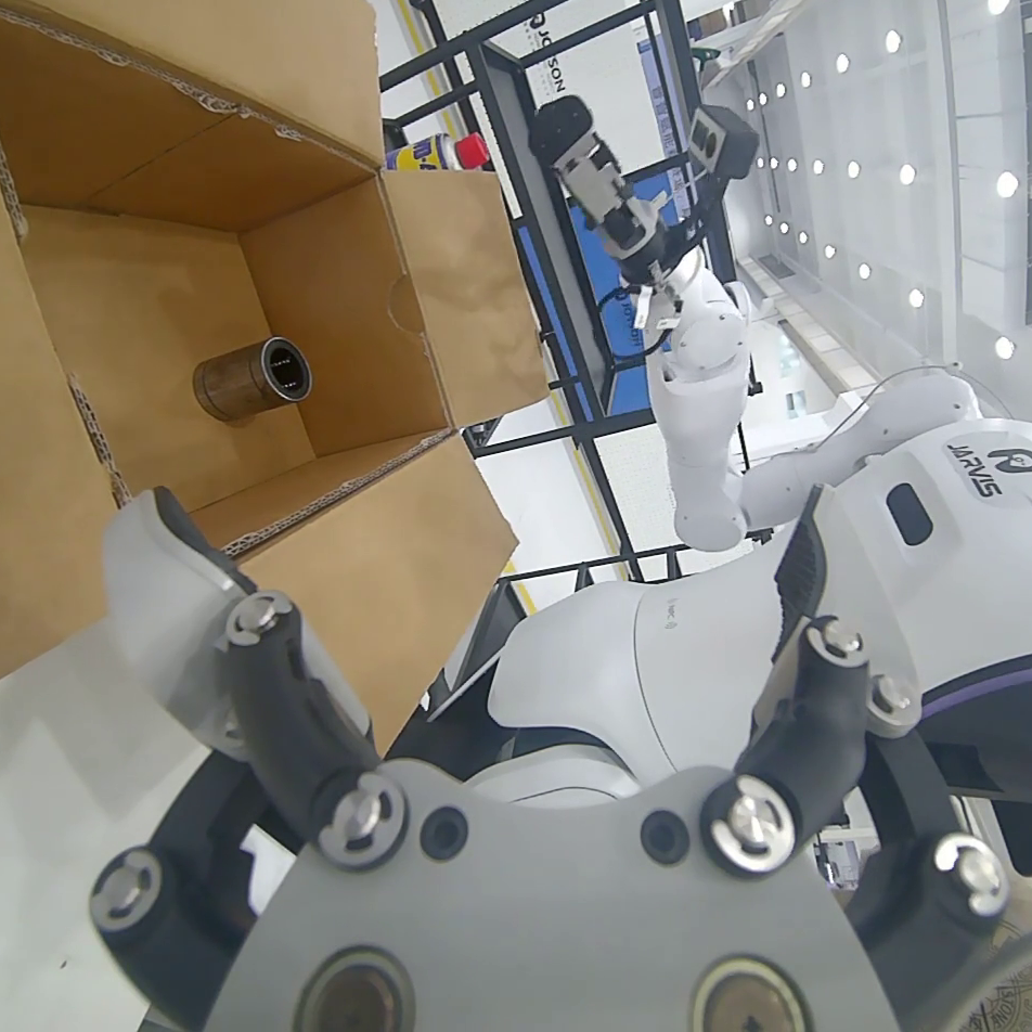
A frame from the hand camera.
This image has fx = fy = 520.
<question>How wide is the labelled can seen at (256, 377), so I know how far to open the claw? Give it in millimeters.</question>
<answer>Looks like 47 mm.</answer>
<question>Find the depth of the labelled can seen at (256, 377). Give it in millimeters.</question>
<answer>377 mm, roughly.</answer>
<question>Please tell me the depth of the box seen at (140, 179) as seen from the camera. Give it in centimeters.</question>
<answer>The camera is 31.5 cm from the box seen at (140, 179).</answer>
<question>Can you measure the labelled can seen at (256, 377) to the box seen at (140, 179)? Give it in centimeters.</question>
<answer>Roughly 14.1 cm.</answer>
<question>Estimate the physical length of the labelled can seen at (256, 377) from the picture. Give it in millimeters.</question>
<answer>84 mm end to end.</answer>
